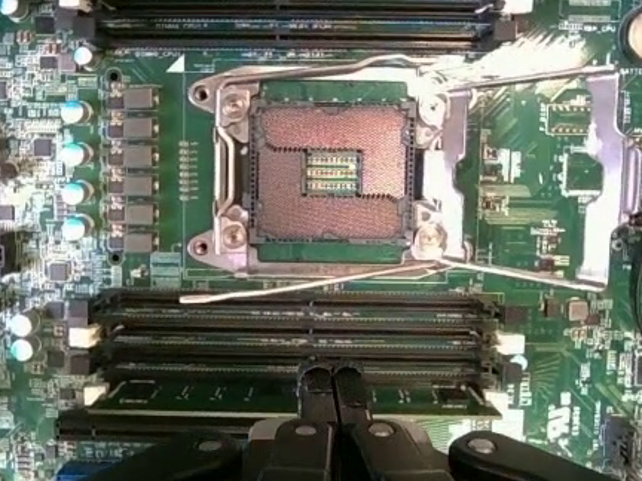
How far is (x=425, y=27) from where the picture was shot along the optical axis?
8.04 inches

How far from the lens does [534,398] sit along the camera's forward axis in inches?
8.86

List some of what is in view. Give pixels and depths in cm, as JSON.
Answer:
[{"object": "open CPU socket", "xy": [327, 171], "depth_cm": 21.1}, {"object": "ram", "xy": [259, 389], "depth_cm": 21.4}]

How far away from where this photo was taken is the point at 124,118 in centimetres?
20.6

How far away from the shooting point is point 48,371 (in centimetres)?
21.8

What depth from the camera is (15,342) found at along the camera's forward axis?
0.21m

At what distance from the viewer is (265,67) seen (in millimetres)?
206

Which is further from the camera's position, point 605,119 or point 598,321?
point 598,321

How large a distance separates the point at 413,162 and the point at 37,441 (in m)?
0.18

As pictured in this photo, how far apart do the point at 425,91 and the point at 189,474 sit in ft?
0.52

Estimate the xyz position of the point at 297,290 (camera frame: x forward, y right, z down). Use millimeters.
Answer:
(214, -9, 18)

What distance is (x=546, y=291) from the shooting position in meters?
0.22

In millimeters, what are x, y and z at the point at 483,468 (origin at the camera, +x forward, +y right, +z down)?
(98, 26, 37)

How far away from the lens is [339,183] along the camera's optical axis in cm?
21.1

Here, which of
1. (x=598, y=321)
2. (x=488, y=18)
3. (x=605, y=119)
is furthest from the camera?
(x=598, y=321)

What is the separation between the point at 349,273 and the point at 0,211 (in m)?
0.13

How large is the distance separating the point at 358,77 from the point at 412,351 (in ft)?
0.33
